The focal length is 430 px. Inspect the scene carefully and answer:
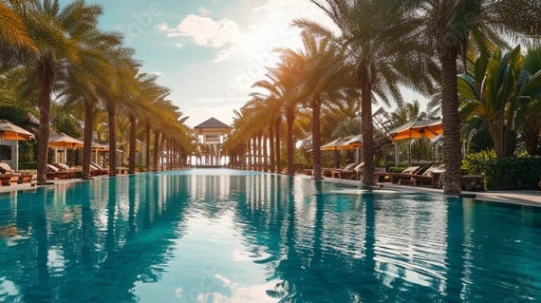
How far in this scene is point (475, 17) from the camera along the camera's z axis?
14.1m

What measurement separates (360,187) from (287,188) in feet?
10.3

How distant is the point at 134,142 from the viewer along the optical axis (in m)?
32.4

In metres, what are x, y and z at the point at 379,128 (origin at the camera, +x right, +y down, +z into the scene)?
(9.52, -2.08, 40.08)

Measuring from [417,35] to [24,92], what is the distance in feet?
60.1

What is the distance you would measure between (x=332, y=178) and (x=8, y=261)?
930 inches

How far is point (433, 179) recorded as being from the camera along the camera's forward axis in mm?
18016

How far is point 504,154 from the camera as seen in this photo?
764 inches

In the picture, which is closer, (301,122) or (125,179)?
(125,179)

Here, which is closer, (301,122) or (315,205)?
(315,205)

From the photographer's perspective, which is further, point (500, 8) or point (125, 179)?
point (125, 179)

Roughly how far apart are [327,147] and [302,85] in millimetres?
9276

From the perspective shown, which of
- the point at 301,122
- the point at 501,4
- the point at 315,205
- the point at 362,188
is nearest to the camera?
the point at 315,205

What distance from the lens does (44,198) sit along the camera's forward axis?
40.3ft

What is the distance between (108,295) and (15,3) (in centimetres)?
917

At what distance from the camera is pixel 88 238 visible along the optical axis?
6.43 metres

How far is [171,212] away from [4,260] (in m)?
5.23

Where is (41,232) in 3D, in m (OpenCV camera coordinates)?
(-3.92, 1.38, 6.80)

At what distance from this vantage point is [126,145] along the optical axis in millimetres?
53939

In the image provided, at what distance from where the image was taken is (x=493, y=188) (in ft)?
52.6

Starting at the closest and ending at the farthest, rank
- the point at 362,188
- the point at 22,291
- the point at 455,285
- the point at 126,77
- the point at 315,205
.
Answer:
the point at 22,291 → the point at 455,285 → the point at 315,205 → the point at 362,188 → the point at 126,77

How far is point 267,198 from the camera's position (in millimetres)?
13768

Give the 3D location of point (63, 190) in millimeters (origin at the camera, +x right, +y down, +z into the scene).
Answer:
(-8102, 1519, 15629)
